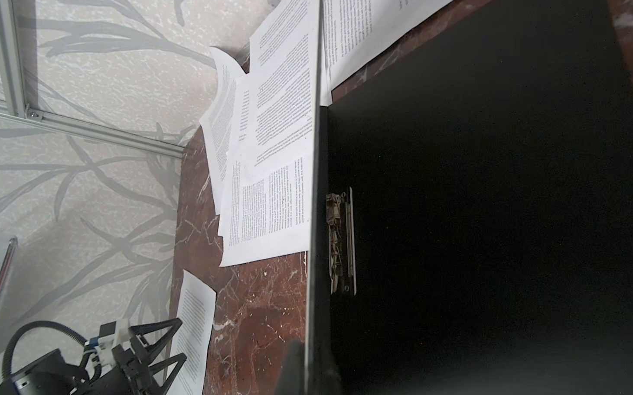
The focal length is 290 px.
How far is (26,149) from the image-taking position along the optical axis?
2.330 ft

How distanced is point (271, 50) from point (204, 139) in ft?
1.089

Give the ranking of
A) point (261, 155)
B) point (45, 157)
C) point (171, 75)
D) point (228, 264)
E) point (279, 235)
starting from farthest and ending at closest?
point (45, 157) > point (171, 75) > point (228, 264) > point (261, 155) > point (279, 235)

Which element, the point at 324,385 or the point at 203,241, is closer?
the point at 324,385

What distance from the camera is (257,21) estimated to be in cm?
56.2

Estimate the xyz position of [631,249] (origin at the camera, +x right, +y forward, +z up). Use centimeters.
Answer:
(14.8, 14.6, -2.3)

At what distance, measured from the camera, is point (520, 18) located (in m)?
0.191

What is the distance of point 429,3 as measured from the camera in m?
0.263

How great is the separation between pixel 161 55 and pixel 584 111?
70.4cm

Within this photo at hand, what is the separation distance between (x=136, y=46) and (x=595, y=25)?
708 millimetres

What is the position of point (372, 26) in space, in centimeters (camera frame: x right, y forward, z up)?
(6.0, 31.4, 17.4)

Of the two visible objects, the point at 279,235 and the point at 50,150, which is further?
the point at 50,150

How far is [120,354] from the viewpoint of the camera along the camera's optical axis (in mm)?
452

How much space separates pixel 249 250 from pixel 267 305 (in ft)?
0.302

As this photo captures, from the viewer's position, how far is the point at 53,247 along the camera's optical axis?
2.288 ft

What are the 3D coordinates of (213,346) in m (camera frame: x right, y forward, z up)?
(-0.179, 0.508, -0.240)

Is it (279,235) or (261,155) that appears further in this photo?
(261,155)

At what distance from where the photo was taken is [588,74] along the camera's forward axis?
16.4cm

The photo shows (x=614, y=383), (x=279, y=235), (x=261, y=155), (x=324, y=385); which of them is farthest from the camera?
(x=261, y=155)

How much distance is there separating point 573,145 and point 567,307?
81mm

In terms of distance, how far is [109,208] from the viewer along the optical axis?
79.2cm

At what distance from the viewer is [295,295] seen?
35.0cm

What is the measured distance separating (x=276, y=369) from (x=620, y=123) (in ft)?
1.204
